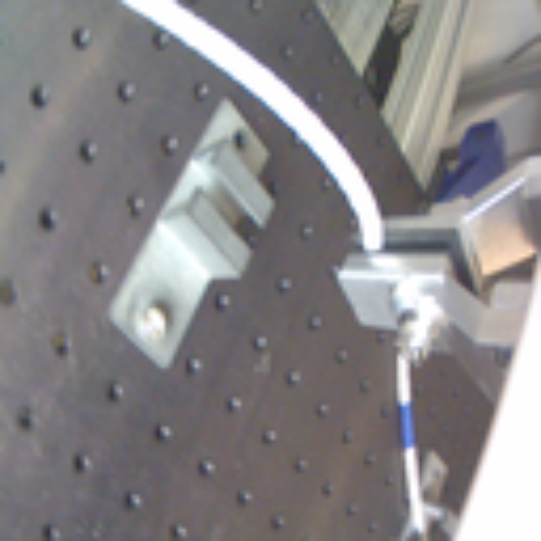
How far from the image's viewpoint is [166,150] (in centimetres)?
18.0

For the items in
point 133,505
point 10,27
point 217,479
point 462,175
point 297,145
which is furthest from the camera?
point 462,175

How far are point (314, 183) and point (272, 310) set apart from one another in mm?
56

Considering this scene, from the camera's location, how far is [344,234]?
24.2cm

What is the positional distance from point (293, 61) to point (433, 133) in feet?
0.510

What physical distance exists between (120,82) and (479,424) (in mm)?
337

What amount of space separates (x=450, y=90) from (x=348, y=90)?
149mm

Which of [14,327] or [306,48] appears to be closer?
[14,327]

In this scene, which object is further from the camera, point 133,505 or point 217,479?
point 217,479

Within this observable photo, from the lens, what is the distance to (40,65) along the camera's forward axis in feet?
0.482

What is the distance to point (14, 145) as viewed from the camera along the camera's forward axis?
0.142 m

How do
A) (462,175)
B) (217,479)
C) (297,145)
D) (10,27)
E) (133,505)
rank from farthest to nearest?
(462,175)
(297,145)
(217,479)
(133,505)
(10,27)

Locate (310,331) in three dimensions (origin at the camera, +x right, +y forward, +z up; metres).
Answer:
(0.022, 0.226, -0.024)

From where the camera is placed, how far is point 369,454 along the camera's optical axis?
25.6 centimetres

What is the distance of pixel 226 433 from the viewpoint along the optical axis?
194mm

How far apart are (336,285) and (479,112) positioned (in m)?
0.762

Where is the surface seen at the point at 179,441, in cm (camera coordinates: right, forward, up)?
(-3.7, 18.0, -5.5)

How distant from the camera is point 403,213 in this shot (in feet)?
0.905

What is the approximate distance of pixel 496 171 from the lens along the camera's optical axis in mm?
285

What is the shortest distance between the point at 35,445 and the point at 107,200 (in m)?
0.075

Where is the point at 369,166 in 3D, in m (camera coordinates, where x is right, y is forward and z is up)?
(0.061, 0.256, 0.046)

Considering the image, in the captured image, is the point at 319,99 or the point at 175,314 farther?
the point at 319,99

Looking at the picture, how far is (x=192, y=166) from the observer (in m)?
0.184
